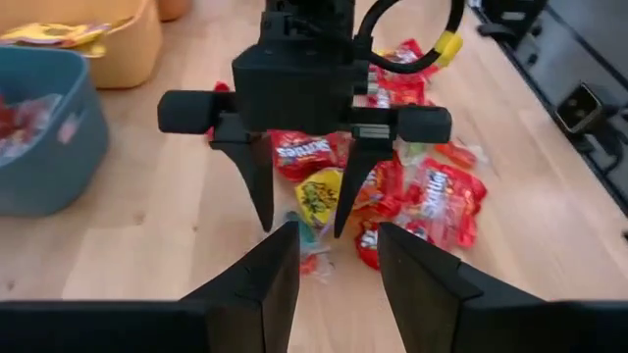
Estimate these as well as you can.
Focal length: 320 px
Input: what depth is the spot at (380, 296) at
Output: 10.0 inches
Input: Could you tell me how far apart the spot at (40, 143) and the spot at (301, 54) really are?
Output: 8.4 inches
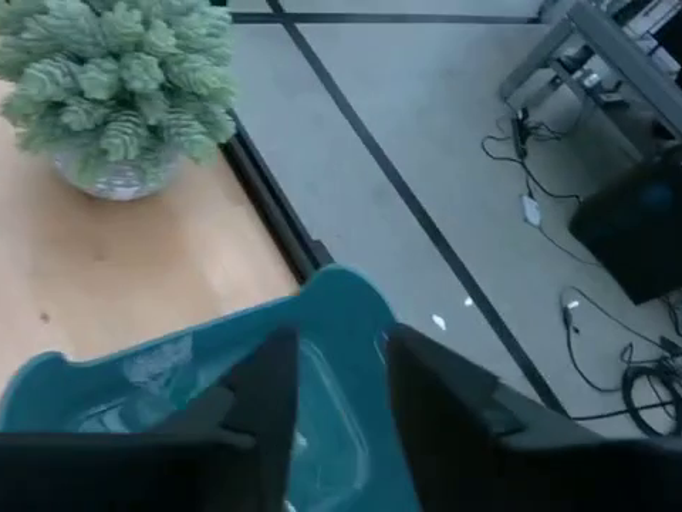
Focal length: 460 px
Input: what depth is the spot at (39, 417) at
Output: 7.6 inches
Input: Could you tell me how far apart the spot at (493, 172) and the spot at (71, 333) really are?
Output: 84.2 inches
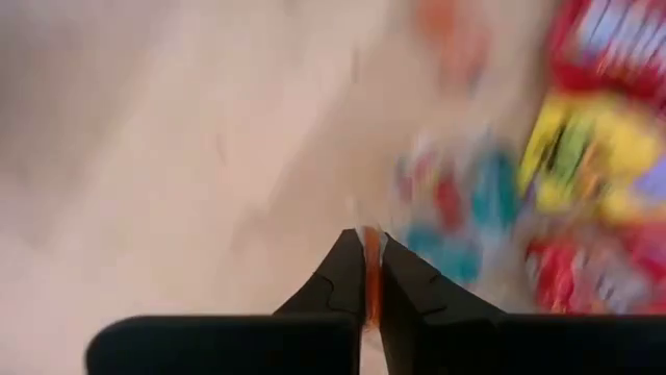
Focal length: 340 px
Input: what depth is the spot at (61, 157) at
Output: 7.3 inches
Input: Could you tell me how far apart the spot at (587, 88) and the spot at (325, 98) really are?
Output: 4.9 inches
